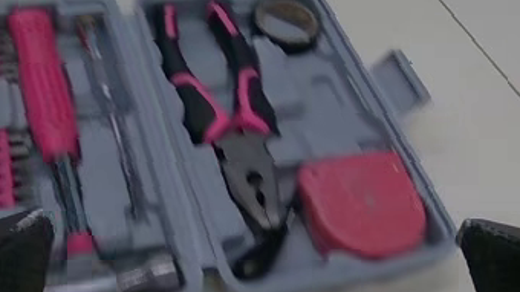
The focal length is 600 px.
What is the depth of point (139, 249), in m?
0.263
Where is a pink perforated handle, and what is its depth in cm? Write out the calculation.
Location: (46, 87)
Endpoints: (22, 89), (67, 80)
Apparent size = √((67 - 22)² + (89 - 80)²) = 46 px
Actual size ≈ 2.2 cm
Depth = focal length × actual size / apparent size = 600 × 2.2 / 46 = 28.7 cm
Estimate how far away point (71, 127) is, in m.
0.285
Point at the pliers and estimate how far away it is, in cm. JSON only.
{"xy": [239, 133], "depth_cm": 30.6}
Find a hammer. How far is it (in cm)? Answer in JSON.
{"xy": [94, 286], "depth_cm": 24.0}
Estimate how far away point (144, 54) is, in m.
0.318
